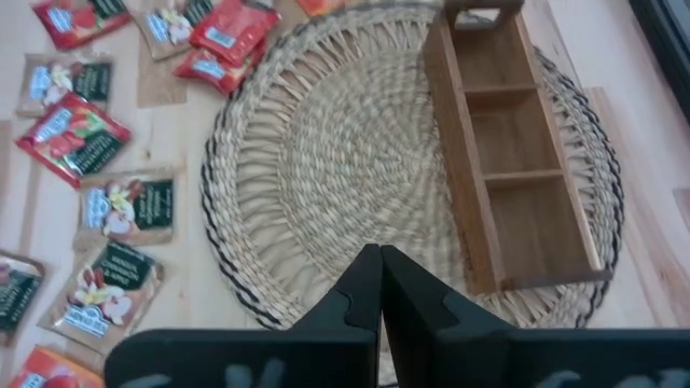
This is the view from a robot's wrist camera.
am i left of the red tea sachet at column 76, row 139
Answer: no
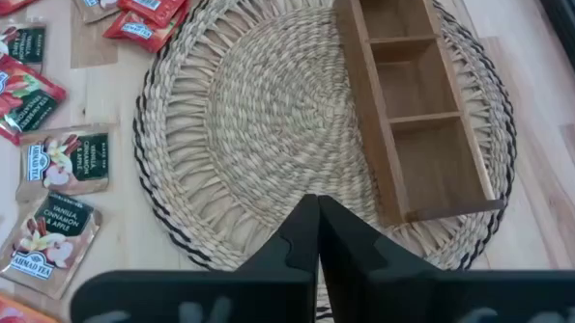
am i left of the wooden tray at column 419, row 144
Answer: yes
